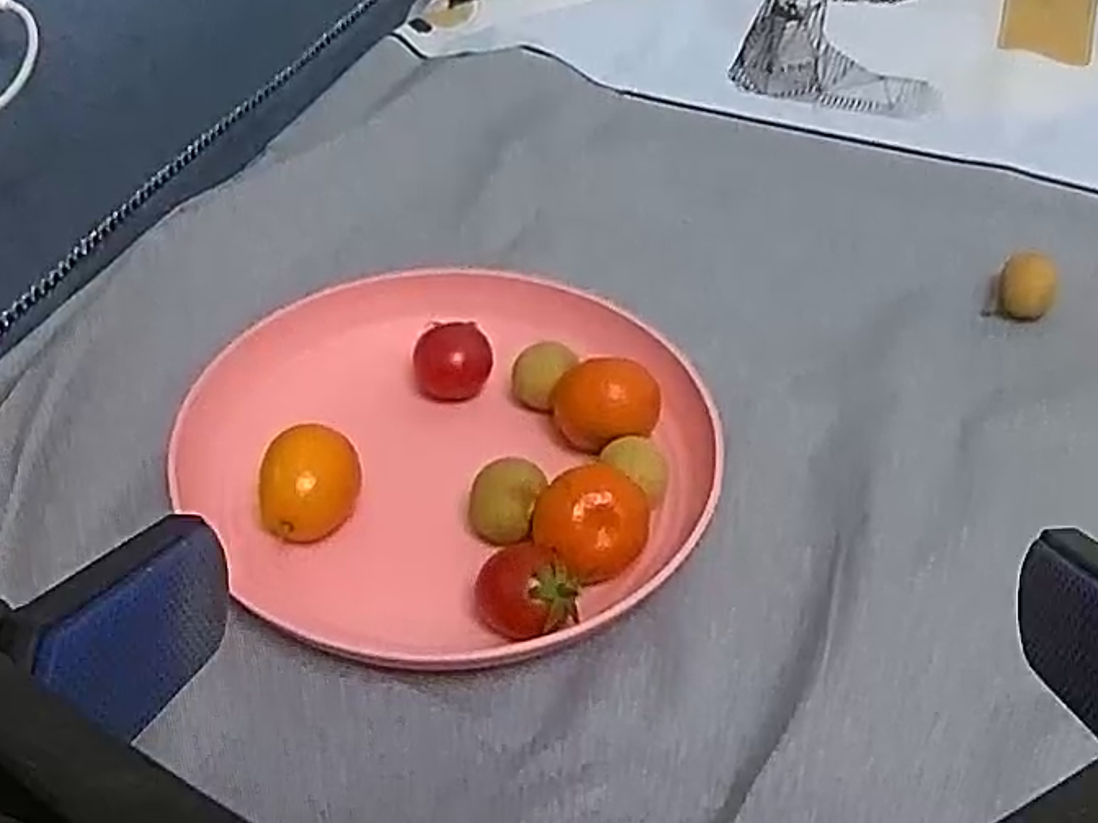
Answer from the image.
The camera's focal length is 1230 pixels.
Which object is smaller, the pink plate at x=378, y=591 or the small orange at x=597, y=510, in terms of real physical size? Format: JSON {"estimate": "small orange"}
which direction does the pink plate at x=378, y=591 need to be dragged to reach the small orange at x=597, y=510, right or left? Format: JSON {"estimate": "right"}
